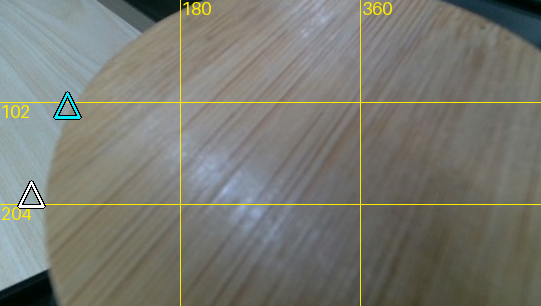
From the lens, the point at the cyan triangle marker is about 178 mm away.
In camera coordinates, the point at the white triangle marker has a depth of 147 mm.
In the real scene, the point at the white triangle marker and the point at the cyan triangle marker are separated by 60 mm, point to point.
